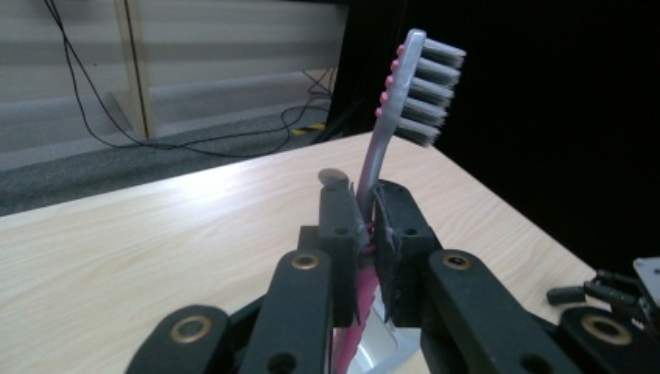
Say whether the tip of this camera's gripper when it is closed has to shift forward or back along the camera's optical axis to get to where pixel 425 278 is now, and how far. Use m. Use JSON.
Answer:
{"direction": "back", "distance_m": 0.038}

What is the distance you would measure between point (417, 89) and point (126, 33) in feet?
4.647

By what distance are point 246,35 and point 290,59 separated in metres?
0.300

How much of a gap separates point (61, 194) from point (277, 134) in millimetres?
961

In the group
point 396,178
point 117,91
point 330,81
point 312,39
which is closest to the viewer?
point 396,178

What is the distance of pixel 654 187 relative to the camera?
824mm

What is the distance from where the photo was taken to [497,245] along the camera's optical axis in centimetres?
49.2

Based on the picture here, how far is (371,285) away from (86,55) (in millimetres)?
1436

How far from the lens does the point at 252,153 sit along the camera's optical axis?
162.4cm

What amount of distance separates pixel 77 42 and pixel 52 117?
14.22 inches

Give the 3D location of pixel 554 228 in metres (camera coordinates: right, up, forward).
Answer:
(0.697, -0.129, 1.030)

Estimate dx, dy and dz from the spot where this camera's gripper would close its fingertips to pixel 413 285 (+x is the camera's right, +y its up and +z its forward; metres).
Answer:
(0.009, -0.017, -0.033)

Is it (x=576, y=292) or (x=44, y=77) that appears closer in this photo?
(x=576, y=292)

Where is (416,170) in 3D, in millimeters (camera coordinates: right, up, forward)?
(154, 28, 592)

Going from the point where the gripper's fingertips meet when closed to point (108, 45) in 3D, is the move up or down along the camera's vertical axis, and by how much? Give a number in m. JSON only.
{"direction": "up", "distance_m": 0.502}

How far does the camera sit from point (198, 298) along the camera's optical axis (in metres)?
0.332

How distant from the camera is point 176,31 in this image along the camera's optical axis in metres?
1.300

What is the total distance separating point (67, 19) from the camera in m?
1.058

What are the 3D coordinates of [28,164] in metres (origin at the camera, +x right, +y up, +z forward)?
(-1.139, 0.084, 1.270)

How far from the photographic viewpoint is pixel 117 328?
295mm

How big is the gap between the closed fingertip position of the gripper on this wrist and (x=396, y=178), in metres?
0.460

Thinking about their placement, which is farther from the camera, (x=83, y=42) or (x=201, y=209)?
(x=83, y=42)

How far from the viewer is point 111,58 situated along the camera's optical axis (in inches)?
47.59

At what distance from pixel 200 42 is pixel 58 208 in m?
1.211

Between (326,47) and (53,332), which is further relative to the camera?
(326,47)

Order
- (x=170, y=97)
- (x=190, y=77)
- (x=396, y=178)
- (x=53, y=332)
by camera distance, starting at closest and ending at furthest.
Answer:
1. (x=53, y=332)
2. (x=396, y=178)
3. (x=190, y=77)
4. (x=170, y=97)

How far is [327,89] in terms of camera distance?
88.46 inches
